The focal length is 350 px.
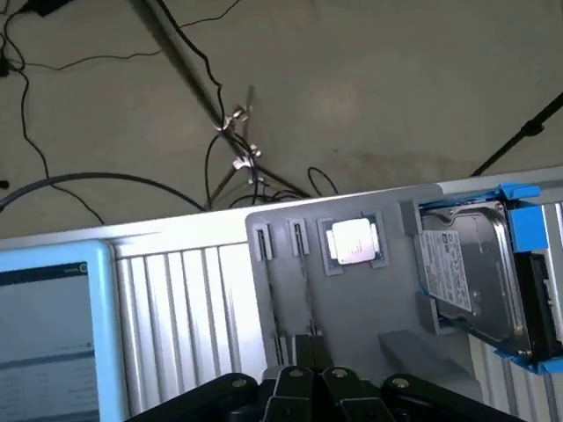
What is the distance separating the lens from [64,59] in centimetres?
125.2

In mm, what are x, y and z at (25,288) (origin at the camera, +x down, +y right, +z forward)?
(72, -250, 336)

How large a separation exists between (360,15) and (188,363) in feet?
4.320

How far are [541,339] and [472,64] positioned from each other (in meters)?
1.316

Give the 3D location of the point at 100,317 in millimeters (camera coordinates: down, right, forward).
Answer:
(99, -173, 331)

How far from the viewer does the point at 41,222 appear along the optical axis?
3.984 feet

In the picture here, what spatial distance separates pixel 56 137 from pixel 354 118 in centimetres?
106.9

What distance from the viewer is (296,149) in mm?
1220

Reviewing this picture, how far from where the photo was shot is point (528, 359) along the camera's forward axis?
0.207 meters

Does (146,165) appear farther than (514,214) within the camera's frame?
Yes

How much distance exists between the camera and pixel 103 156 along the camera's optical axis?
4.029 ft

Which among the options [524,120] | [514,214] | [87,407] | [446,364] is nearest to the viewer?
[514,214]

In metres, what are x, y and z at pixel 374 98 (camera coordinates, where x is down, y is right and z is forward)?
(-0.418, 0.334, 1.231)

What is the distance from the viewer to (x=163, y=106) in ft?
4.056

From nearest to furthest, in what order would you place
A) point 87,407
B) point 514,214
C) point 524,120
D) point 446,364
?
point 514,214
point 446,364
point 87,407
point 524,120

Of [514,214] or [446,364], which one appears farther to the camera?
[446,364]

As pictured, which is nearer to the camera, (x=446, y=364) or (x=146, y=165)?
(x=446, y=364)

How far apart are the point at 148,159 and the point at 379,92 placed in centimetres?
85.8

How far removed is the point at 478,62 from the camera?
1.233 m

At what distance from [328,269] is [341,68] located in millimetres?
1083

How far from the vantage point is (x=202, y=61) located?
4.095 feet

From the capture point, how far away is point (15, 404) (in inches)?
12.90

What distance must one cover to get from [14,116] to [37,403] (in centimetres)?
128.9
